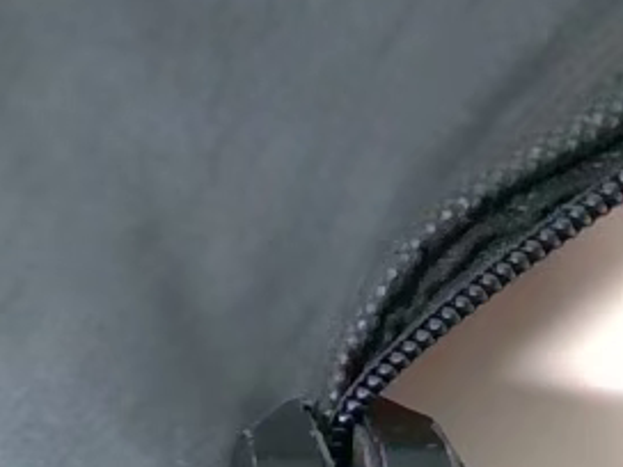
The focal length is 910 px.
<question>Estimate the distance between the camera and the spot at pixel 79,65. Answer in inches.</question>
<answer>4.9</answer>
<question>Estimate the distance between the camera and the spot at pixel 511,188. Answer in inches.</question>
<answer>3.4</answer>
<question>Estimate the distance between the camera and the spot at pixel 230,104. Answer in inches.</question>
<answer>4.6</answer>
<question>Estimate the distance between the camera and the spot at pixel 314,200. Answer in inches.</question>
<answer>4.2</answer>
<question>Estimate the distance between the camera and the spot at pixel 450,111. Answer in inches.</question>
<answer>4.1</answer>
<question>Estimate the distance between the camera and the spot at pixel 280,17. Answer in inches.</question>
<answer>4.6</answer>
